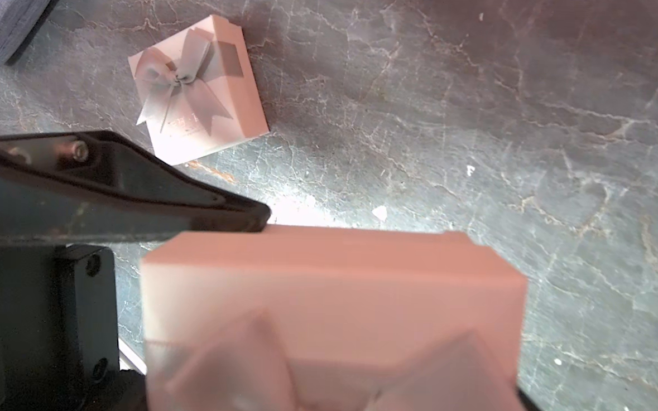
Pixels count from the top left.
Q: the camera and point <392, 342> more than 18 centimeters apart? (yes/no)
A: no
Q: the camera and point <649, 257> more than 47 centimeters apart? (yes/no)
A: no
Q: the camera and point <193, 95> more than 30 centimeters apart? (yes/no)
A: no
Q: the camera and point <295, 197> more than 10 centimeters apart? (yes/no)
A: yes
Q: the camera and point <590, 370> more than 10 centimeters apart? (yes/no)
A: yes
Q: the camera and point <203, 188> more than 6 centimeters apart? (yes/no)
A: yes
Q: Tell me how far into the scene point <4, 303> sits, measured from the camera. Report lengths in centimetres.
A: I'd say 11.1 centimeters.
